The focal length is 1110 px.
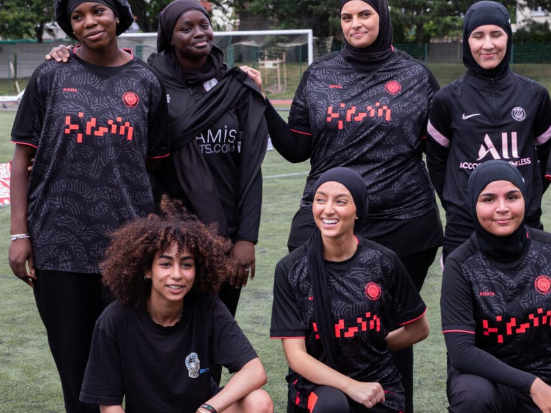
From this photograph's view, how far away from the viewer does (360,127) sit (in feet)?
14.2

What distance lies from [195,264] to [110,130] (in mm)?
615

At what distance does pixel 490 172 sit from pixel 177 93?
1293mm

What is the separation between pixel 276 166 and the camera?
17.4 metres

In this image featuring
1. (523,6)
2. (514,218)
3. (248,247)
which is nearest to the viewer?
(514,218)

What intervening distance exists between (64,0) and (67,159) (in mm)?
572

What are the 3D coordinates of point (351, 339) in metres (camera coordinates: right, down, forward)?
(0.26, 0.46, 3.85)

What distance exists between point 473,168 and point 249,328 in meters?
2.66

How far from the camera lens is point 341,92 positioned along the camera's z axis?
438 cm

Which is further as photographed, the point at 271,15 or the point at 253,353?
the point at 271,15

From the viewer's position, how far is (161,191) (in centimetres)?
433

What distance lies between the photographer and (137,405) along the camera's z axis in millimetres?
3777

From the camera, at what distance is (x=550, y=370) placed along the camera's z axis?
3.80 m

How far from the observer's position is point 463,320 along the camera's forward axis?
3.72 m

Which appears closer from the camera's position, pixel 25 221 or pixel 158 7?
pixel 25 221

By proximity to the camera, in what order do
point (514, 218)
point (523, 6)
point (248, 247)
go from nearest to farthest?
point (514, 218) < point (248, 247) < point (523, 6)

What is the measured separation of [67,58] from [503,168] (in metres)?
1.64

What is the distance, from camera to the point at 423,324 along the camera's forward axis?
13.1 ft

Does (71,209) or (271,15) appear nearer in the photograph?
(71,209)

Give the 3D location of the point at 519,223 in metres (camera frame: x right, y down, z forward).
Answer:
(0.81, 0.06, 3.66)

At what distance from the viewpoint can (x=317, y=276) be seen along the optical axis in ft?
12.6

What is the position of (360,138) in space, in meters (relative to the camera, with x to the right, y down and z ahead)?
(0.33, -0.26, 4.32)

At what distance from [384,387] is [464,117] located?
111 centimetres
